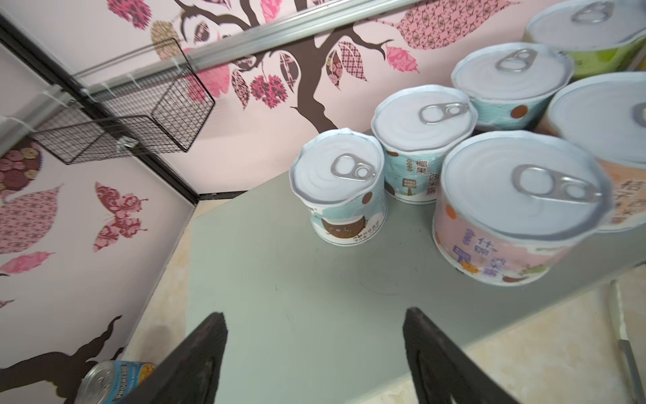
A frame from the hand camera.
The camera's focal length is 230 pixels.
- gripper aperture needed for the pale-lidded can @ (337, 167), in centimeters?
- I'd put it at 6.7cm.
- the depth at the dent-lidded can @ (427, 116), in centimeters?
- Its depth is about 17.6cm.
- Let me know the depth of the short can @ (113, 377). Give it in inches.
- 17.8in, roughly.
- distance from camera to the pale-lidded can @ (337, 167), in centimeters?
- Roughly 17.4cm.
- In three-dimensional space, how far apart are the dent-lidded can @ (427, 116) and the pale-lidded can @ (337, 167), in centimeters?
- About 8.0cm apart.
